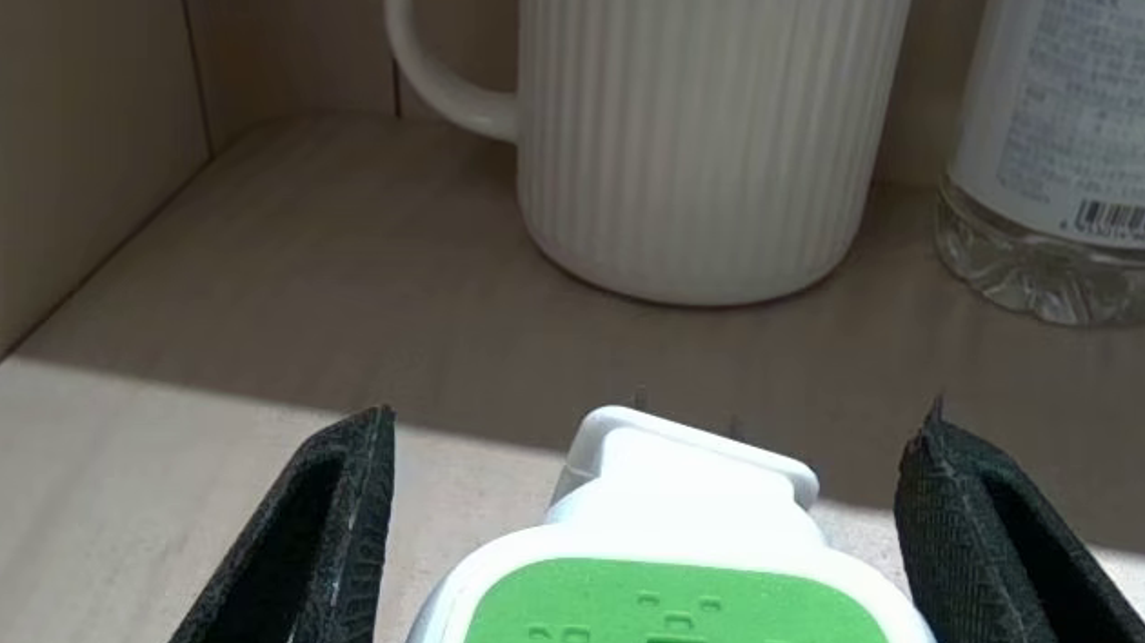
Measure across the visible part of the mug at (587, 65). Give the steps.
Actual span: about 11.9 cm
Opposite edges: (400, 65), (895, 65)
Apparent span = 895 - 400 = 495 px
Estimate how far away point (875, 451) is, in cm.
25.1
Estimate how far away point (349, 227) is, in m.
0.316
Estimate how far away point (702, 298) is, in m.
0.287
